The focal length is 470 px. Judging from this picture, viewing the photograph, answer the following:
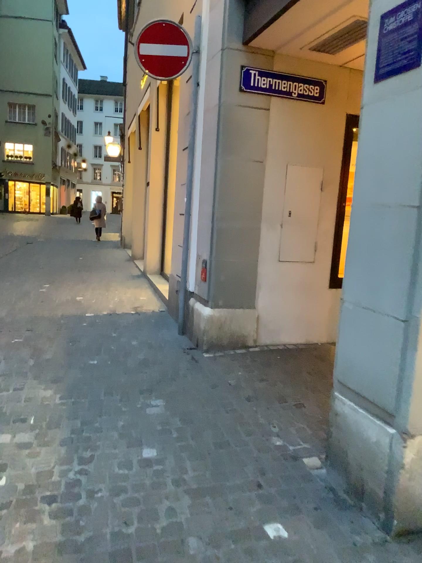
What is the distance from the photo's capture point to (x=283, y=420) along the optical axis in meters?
2.90

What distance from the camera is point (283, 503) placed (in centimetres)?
208

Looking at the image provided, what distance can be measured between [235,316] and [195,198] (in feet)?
4.01

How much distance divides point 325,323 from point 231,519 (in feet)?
9.57

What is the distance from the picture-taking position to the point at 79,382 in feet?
11.1

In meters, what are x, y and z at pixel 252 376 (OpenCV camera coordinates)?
(0.33, 0.79, 3.66)

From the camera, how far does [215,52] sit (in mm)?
3961

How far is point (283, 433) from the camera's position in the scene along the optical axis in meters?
2.73

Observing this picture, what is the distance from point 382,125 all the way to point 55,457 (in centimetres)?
221

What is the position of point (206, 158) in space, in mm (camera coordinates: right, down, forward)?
(-32, -1048, 4184)

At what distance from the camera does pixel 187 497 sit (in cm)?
210

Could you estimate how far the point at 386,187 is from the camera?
1914mm

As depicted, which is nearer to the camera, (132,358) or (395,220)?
(395,220)

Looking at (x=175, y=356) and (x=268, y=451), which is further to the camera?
(x=175, y=356)

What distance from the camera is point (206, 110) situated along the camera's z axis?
4.09 metres

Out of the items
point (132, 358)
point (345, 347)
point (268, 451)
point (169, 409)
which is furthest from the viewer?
point (132, 358)

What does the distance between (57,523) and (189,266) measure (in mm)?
3109

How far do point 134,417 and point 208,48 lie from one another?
3086 millimetres

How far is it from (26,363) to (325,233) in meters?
2.92

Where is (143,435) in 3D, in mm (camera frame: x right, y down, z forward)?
(-382, 908, 2646)

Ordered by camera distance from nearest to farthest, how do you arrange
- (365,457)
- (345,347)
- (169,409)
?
(365,457) < (345,347) < (169,409)

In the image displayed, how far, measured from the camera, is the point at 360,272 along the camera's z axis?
2104 millimetres

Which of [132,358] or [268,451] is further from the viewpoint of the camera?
[132,358]
